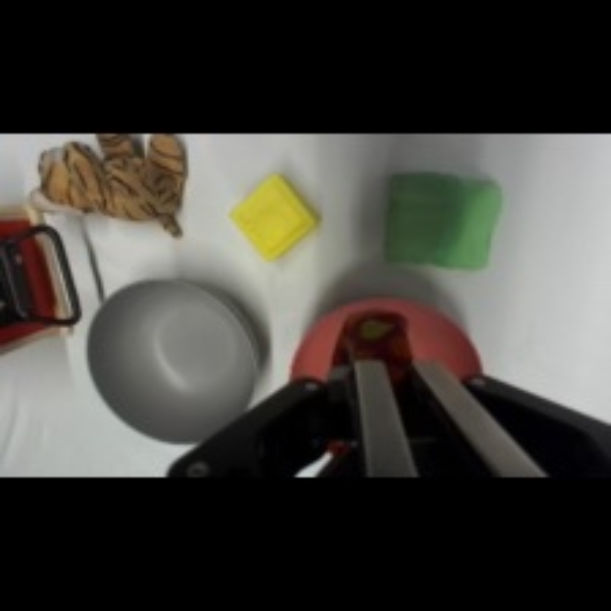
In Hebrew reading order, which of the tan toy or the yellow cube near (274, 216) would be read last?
the tan toy
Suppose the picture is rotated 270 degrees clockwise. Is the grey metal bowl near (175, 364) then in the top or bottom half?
bottom
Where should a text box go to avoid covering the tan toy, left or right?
right
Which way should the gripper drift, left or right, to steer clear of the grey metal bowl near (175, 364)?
right
